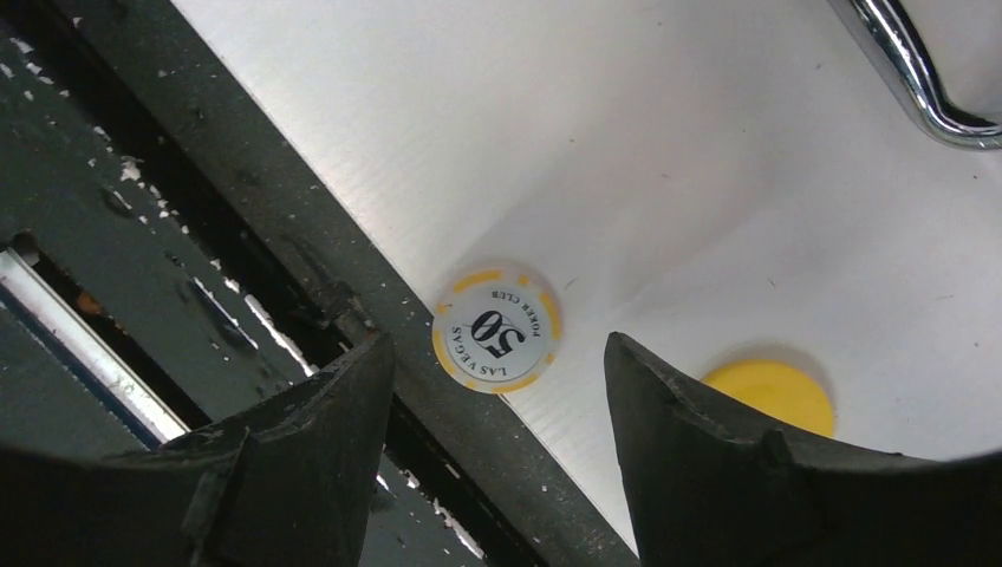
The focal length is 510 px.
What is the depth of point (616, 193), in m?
0.153
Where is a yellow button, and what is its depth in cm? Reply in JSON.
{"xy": [767, 384], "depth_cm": 16.1}
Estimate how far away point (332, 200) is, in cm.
16.9
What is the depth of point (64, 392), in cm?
16.4
